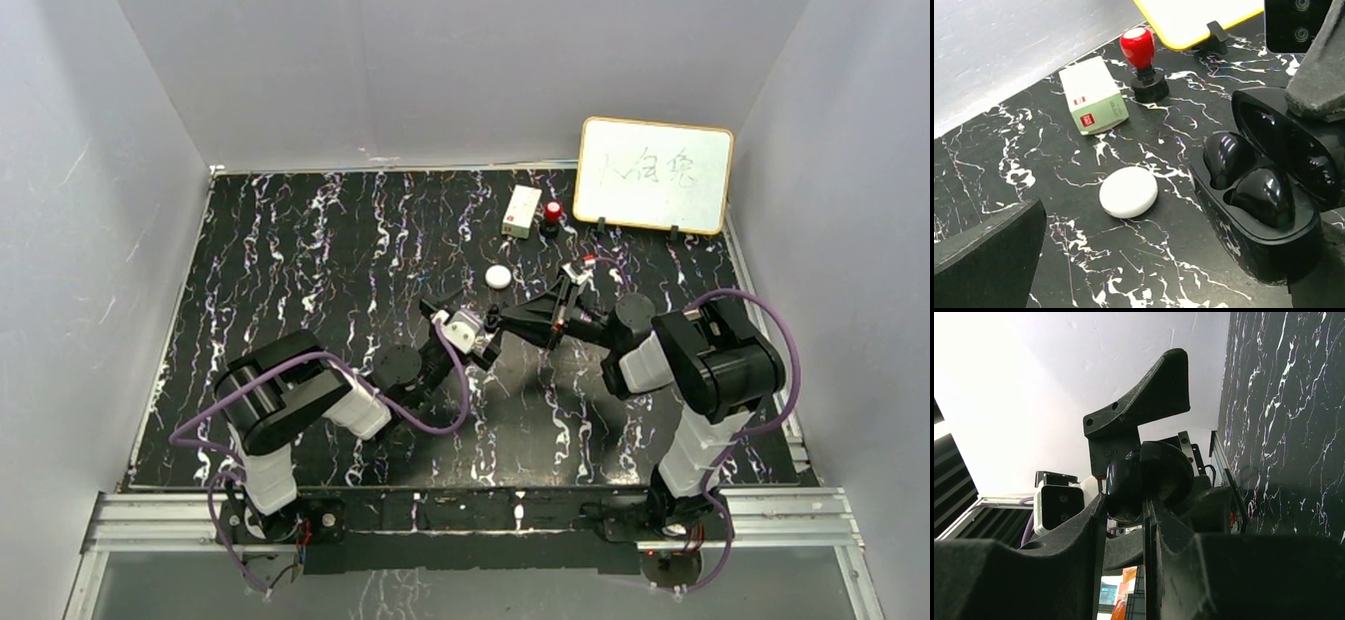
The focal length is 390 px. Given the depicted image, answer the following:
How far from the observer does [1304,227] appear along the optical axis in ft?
0.29

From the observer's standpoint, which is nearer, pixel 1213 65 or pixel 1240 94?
pixel 1240 94

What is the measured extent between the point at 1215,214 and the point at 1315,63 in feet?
0.16

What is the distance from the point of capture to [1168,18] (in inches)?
18.84

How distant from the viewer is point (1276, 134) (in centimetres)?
10.3

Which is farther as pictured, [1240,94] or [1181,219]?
[1181,219]

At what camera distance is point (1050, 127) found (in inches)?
18.30

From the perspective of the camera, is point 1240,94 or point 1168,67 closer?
point 1240,94

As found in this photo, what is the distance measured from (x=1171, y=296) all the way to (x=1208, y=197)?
0.572 ft

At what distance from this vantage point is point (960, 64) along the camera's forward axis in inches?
21.00

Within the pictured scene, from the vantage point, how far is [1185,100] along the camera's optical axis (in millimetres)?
429

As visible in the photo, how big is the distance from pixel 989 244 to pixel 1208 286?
18.6 centimetres

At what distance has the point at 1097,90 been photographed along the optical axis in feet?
1.37

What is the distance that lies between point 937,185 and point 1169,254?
0.954 ft

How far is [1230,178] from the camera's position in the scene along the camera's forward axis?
10.6 centimetres

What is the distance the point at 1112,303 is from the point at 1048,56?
42.6cm

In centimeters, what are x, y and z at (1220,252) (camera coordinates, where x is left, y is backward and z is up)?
(-5.8, -27.5, -7.1)

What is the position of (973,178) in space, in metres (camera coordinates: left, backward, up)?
(0.178, -0.431, -0.026)

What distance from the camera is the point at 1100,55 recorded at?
57.4 cm

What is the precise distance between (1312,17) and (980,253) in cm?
20.3

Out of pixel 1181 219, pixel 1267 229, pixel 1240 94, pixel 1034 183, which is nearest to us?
pixel 1267 229

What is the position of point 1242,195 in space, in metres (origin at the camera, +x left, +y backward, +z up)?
(-0.026, -0.097, -0.010)

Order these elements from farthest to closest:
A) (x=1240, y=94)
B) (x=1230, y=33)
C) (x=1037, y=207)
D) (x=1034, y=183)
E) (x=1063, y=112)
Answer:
(x=1230, y=33) > (x=1063, y=112) > (x=1034, y=183) > (x=1037, y=207) > (x=1240, y=94)
